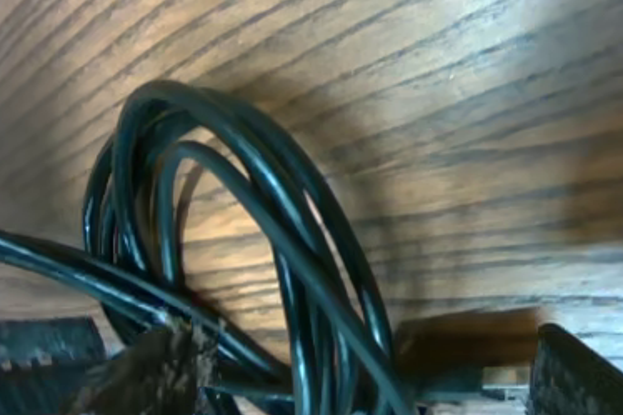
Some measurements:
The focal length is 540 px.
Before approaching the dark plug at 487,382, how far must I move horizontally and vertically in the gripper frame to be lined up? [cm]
2.8 right / 3.5 down

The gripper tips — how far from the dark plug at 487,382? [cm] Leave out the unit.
5.1

